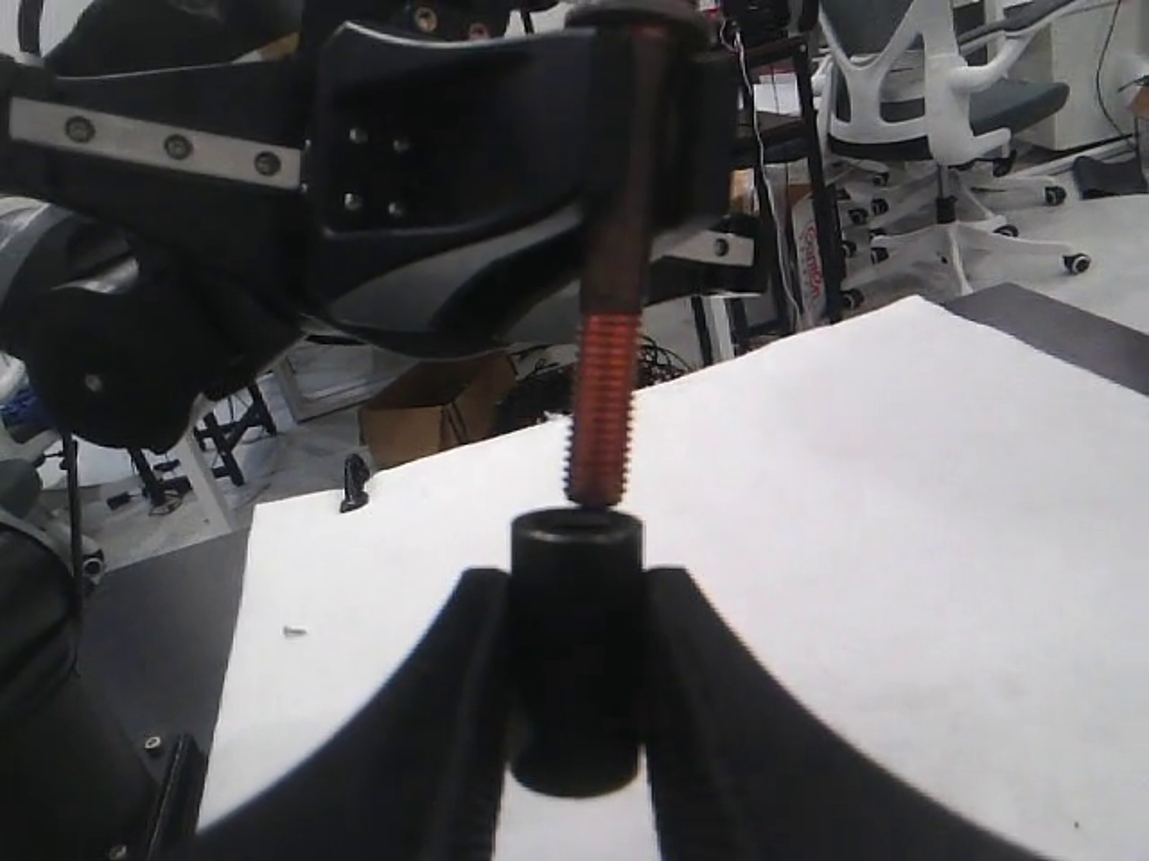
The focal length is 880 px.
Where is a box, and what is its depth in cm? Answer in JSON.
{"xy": [440, 408], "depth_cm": 201.6}
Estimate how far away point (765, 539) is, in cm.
51.7
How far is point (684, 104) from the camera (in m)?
0.115
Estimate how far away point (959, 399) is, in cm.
60.6
